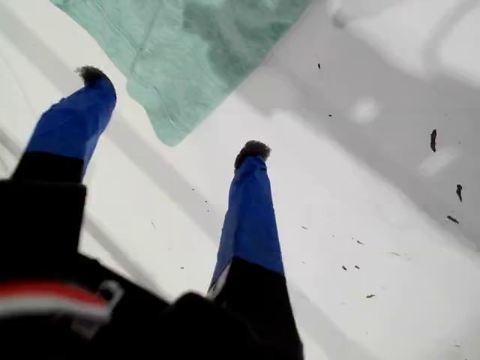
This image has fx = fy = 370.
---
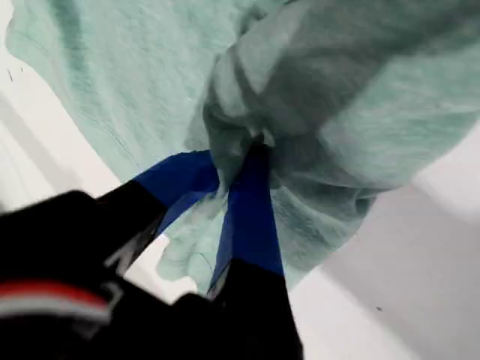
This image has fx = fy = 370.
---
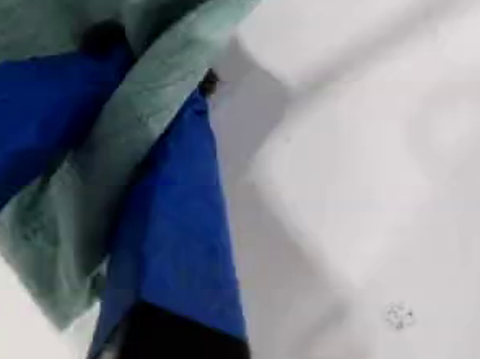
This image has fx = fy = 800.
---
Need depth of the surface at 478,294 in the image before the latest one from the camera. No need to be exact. 14cm
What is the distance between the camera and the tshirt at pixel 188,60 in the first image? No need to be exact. 22cm
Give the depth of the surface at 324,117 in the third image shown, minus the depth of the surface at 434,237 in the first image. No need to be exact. -3cm
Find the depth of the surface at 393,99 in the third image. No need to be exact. 17cm
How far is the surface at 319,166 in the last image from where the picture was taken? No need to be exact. 18cm
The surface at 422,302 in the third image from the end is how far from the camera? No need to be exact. 23cm
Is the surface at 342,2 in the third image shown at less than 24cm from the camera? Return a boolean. true
